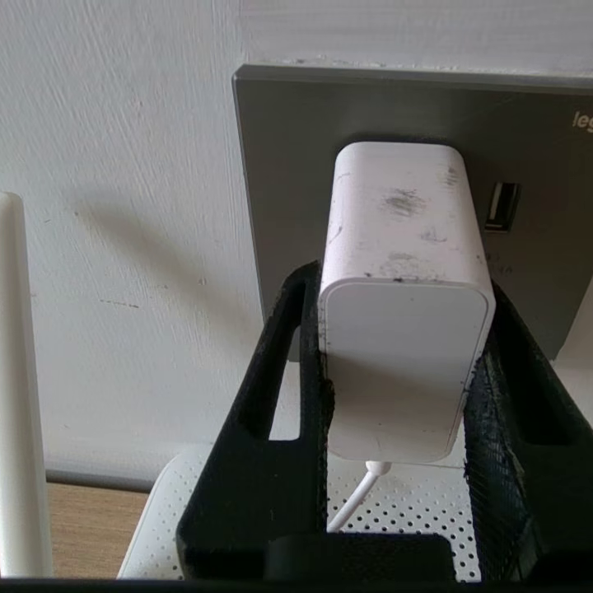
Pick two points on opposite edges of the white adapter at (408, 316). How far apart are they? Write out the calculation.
Physical size ≈ 3.1 cm
Edges: (318, 316), (492, 316)
Apparent size = 492 − 318 = 174 px
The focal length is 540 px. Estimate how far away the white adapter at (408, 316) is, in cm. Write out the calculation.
Distance from the camera = focal length × physical size ÷ apparent size = 540 × 3.1 ÷ 174 = 9.6 cm
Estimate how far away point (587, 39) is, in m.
0.12
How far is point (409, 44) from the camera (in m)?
0.12
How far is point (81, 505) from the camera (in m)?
0.27
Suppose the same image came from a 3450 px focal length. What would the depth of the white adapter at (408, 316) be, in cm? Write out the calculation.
Distance from the camera = focal length × physical size ÷ apparent size = 3450 × 3.1 ÷ 174 = 61.5 cm
